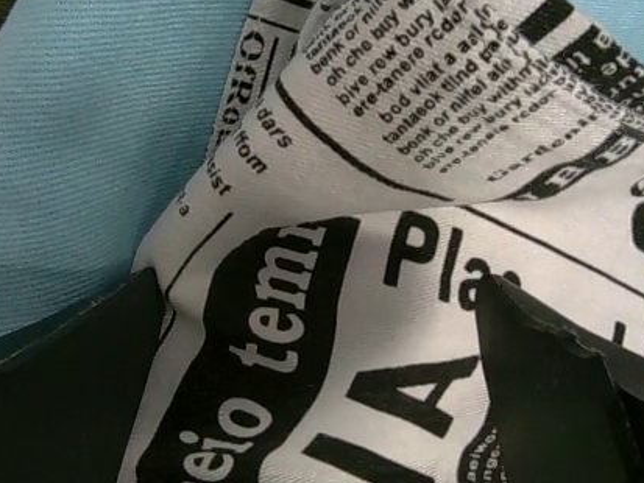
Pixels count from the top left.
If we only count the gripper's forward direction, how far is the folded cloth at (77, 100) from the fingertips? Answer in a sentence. The forward distance from the fingertips along the approach axis to the folded cloth at (77, 100) is 1.3 centimetres.
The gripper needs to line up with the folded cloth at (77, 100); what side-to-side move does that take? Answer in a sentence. I need to move sideways to line up with the folded cloth at (77, 100), and the move is 4.7 centimetres left.
